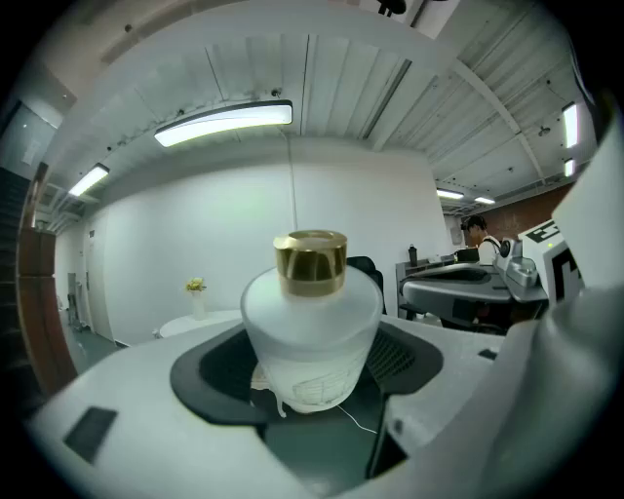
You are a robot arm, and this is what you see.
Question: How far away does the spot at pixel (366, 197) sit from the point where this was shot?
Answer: approximately 4.8 feet

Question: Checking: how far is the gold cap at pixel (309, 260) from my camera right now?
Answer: approximately 0.2 feet

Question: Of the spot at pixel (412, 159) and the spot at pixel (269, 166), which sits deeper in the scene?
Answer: the spot at pixel (412, 159)

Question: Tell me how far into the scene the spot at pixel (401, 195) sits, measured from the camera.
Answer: approximately 5.0 feet

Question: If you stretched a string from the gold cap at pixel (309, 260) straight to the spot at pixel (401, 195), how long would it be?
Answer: approximately 6.3 feet

